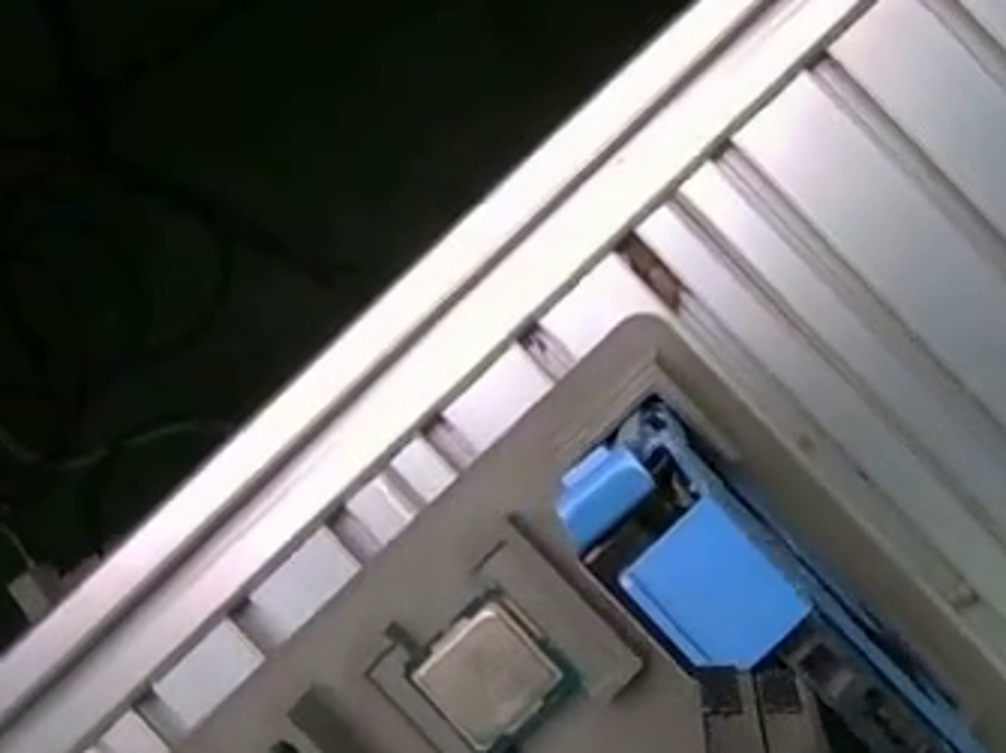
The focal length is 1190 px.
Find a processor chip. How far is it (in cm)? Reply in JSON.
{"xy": [484, 673], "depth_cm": 33.2}
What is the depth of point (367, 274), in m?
1.183
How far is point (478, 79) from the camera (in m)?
1.186
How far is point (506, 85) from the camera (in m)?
1.186
